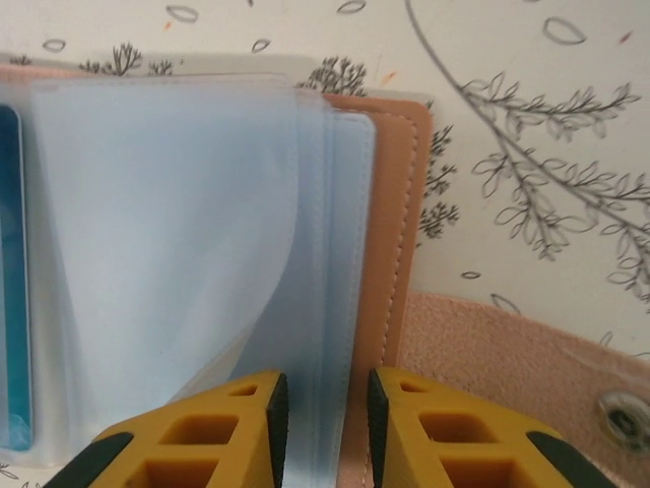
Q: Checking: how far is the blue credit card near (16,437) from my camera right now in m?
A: 0.104
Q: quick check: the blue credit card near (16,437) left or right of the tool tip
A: left
